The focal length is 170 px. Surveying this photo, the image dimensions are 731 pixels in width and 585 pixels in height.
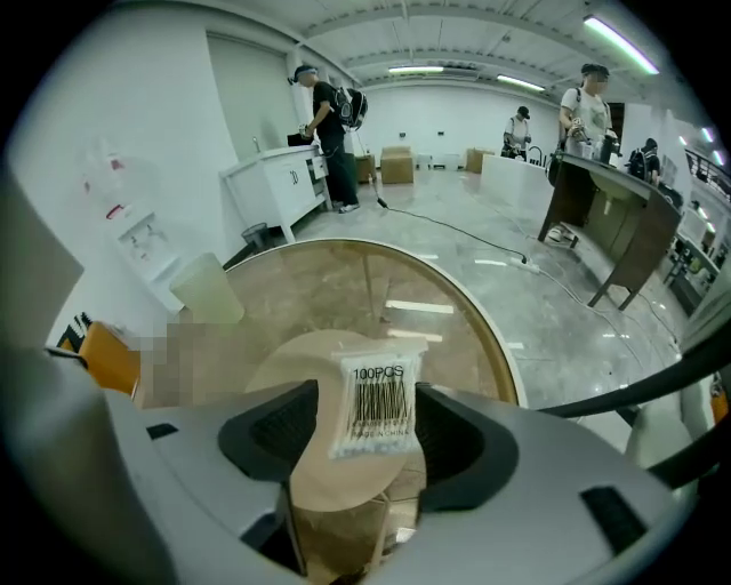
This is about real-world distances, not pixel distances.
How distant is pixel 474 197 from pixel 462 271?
1887 millimetres

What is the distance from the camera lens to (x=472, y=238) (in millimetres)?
1172

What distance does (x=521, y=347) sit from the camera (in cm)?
55.3

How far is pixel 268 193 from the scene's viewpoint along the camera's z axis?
1142 millimetres

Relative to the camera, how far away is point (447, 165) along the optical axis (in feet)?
13.62

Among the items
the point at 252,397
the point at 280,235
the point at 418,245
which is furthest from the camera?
the point at 280,235

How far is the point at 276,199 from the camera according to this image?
3.916ft

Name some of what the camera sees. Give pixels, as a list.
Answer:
- packet (377, 402)

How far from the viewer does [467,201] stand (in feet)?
5.99

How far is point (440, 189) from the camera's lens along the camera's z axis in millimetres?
2335

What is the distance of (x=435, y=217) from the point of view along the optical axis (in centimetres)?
150.7

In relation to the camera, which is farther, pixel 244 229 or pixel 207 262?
pixel 244 229

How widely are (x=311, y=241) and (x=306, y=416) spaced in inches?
14.74

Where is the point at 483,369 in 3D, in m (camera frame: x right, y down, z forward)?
(0.132, 0.078, 0.162)

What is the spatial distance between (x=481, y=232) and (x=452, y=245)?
385mm

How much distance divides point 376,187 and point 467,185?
1.64 meters

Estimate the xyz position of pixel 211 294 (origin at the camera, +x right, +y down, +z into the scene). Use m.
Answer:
(-0.209, -0.007, 0.193)

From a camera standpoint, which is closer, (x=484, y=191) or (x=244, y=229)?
(x=244, y=229)
